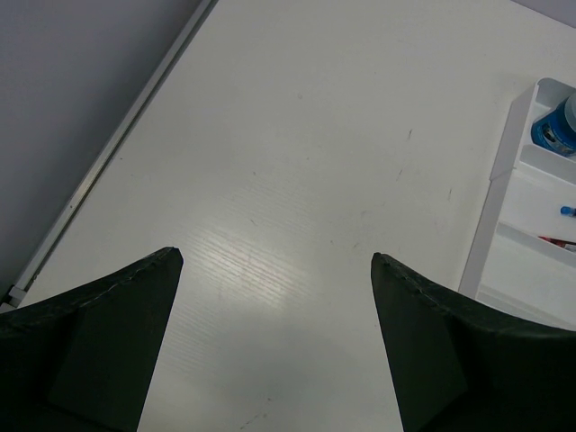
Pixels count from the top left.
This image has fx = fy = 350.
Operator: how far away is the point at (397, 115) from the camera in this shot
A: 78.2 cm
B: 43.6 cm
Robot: B: 43.6 cm
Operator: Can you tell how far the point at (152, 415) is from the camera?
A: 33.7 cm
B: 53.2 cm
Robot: A: 33.7 cm
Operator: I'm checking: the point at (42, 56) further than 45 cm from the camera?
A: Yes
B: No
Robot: B: No
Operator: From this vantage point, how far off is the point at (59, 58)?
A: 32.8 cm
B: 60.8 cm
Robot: A: 32.8 cm
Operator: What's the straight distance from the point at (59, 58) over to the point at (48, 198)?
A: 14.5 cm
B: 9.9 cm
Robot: A: 14.5 cm
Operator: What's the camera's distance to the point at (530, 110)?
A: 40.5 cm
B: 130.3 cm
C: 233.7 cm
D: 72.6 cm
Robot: A: 40.5 cm
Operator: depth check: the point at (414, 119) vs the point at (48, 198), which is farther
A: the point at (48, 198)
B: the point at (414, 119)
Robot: B: the point at (414, 119)
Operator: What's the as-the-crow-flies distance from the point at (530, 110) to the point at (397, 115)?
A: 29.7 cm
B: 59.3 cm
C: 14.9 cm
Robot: C: 14.9 cm
